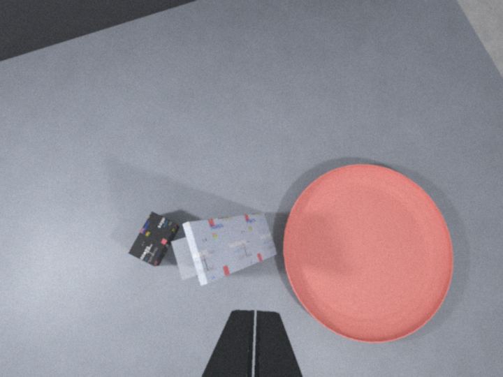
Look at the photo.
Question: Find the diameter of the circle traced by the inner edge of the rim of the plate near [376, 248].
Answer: ~10.3 inches

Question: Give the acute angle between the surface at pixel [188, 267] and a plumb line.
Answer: ~90°

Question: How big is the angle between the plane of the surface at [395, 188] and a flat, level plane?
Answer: ~25°

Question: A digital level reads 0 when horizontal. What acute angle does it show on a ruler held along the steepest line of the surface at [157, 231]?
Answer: ~0°

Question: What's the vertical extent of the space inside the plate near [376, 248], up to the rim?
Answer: ~0.9 inches

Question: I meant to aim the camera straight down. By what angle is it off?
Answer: ~13°

